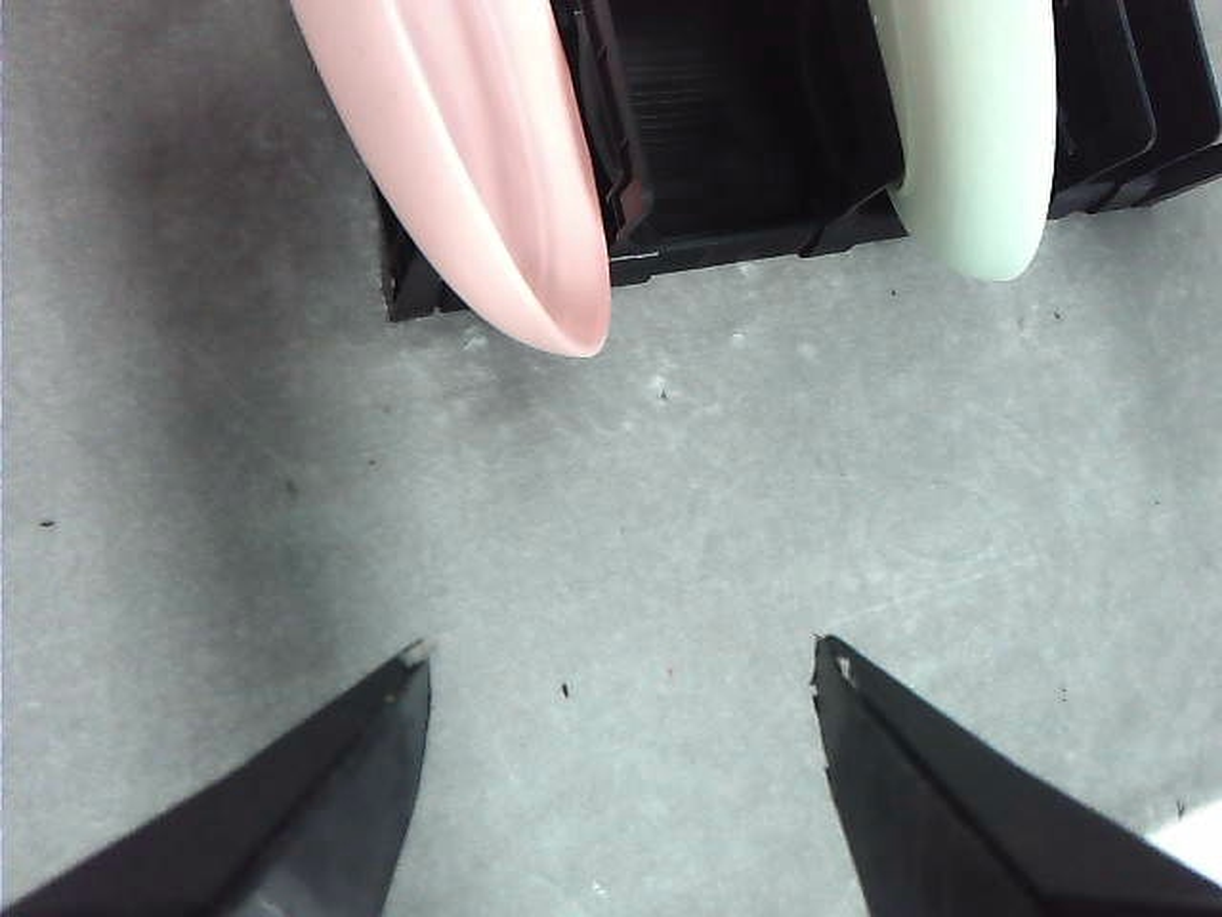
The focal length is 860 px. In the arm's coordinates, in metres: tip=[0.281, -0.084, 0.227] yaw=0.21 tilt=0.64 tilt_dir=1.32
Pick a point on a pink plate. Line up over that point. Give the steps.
Pink plate: pixel (472, 199)
Where the gripper would land: (453, 650)
Offset right in the picture ≈ -0.019 m, after correcting for the viewing angle (in raw pixels, the point is right of the landing spot)
Offset up in the picture ≈ 0.095 m
Picture right, in the arm's axes = (cos(yaw), sin(yaw)) = (cos(0.21), sin(0.21)) = (0.978, 0.208)
Picture up, in the arm's axes = (-sin(yaw), cos(yaw)) = (-0.208, 0.978)
Move = offset right * picture right + offset up * picture up = -0.019 * (0.978, 0.208) + 0.095 * (-0.208, 0.978) = (-0.038, 0.089) m
Goal = tip + move = (0.281, -0.084) + (-0.038, 0.089) = (0.243, 0.005) m
Length of the move = sqrt((-0.038)^2 + 0.089^2) = 0.097 m
Lined up already (within 0.02 m)? 0.097 >= 0.02, so no
